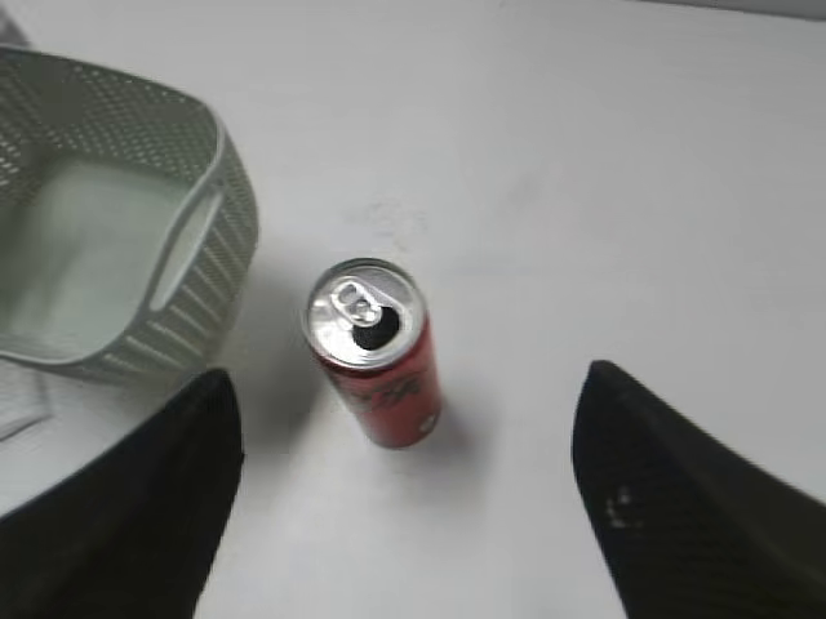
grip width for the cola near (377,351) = 0.050 metres
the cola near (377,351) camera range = 0.264 metres
